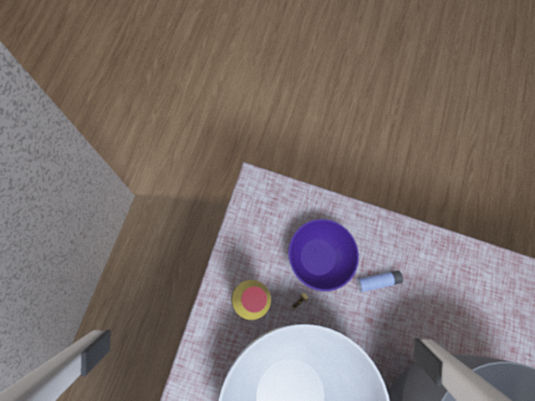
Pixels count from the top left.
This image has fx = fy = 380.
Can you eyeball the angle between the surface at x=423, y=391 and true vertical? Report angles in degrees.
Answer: 2 deg
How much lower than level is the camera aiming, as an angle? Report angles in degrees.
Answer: 74 deg
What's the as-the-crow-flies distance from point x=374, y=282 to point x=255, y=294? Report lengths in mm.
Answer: 232 millimeters
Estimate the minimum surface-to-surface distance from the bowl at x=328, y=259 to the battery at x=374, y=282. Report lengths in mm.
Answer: 24 millimeters
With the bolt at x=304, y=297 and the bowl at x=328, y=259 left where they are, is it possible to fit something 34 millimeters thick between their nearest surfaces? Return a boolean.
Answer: false
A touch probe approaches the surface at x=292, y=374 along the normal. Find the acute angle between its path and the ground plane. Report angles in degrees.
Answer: 90 deg
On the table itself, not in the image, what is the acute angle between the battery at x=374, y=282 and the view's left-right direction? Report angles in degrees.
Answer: 12 deg
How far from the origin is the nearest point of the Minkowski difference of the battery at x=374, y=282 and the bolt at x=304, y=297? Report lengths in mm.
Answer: 82 millimeters
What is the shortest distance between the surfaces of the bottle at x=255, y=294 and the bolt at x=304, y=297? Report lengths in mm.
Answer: 43 millimeters
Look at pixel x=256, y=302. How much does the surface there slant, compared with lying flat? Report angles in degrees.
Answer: 0 deg
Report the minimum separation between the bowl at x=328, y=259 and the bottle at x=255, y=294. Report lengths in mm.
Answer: 52 millimeters
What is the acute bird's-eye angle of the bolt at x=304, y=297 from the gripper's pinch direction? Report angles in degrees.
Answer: 42 deg
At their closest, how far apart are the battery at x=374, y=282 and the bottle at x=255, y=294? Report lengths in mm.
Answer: 151 millimeters
